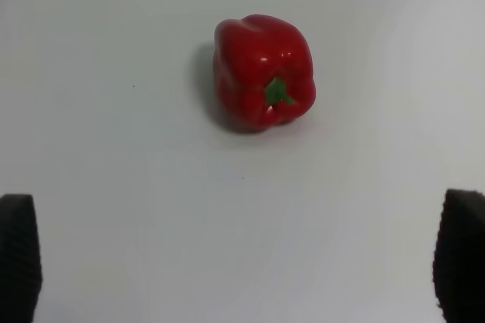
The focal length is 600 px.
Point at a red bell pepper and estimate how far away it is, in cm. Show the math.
Position in the image: (264, 84)
Edge pixels: (256, 15), (270, 126)
Size in the image = sqrt((270 - 256)**2 + (126 - 15)**2) = 112 px
Physical size ~ 8.8 cm
Distance = focal length * physical size / size in the image = 600 * 8.8 / 112 = 47.1 cm
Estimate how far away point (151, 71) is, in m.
0.503
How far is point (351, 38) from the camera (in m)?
0.528
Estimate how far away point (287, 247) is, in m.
0.405
